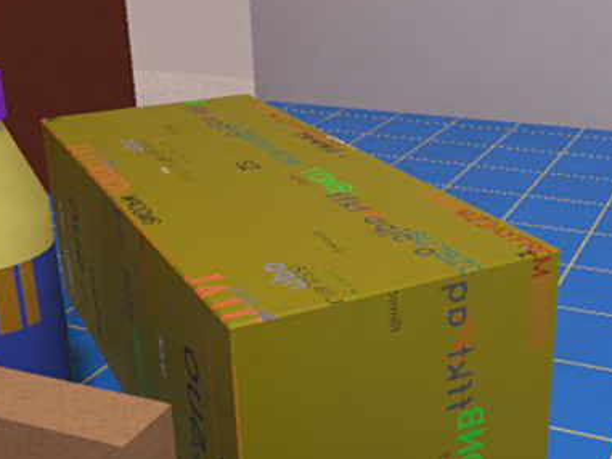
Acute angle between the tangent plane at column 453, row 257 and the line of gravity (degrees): 90
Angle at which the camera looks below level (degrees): 20
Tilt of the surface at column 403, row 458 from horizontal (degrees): 90
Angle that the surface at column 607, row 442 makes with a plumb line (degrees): 90
